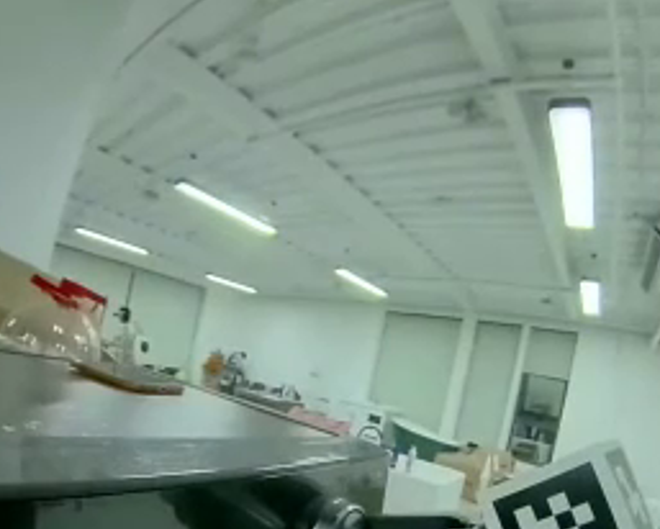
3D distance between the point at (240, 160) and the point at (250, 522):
3.9 m
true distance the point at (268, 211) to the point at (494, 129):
2.9 m
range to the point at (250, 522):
0.2 m
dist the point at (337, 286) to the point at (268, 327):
1.3 m
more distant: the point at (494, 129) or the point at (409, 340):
the point at (409, 340)
